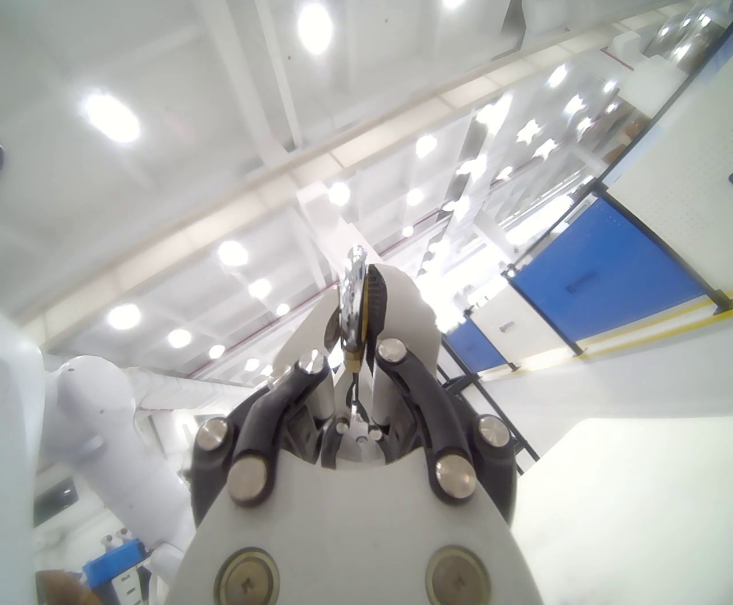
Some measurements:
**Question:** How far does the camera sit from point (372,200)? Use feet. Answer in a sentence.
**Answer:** The scene depth at point (372,200) is 15.2 feet.

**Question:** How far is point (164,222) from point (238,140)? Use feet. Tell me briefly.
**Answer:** Straight-line distance, point (164,222) to point (238,140): 4.4 feet.

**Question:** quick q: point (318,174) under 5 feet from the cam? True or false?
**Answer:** false

